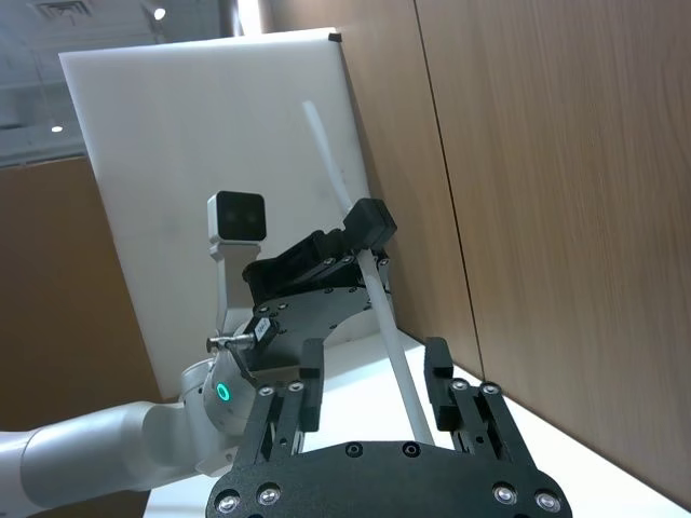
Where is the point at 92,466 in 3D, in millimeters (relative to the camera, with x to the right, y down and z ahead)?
(-199, 162, 328)

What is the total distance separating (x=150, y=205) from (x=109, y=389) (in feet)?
1.28

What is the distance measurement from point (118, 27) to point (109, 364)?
2.74 meters

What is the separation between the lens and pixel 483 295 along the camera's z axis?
61.1cm

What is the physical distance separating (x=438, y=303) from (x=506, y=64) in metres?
0.43

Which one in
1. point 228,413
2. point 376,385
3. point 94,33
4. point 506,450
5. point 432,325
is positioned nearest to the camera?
point 506,450

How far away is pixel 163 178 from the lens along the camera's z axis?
2.687 ft

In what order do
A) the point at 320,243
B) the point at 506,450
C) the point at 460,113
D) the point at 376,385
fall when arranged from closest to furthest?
1. the point at 506,450
2. the point at 320,243
3. the point at 460,113
4. the point at 376,385

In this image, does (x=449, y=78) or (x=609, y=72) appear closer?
(x=609, y=72)

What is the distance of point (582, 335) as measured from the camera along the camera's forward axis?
1.446ft

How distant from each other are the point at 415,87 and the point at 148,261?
0.59m

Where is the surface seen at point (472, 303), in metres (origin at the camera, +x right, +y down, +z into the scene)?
(0.191, 0.068, 0.648)

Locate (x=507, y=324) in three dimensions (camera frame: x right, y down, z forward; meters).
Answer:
(0.216, 0.088, 0.570)

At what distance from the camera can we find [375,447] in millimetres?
104

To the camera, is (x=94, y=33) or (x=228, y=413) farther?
(x=94, y=33)

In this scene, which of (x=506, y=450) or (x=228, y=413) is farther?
(x=228, y=413)

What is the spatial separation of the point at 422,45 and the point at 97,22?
2.99 meters

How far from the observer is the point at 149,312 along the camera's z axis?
84.9 cm

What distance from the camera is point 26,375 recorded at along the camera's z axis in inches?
32.90

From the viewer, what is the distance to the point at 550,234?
1.467 ft

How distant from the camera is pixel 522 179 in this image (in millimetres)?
467

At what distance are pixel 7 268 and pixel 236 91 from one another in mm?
555

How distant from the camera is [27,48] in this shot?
2637mm
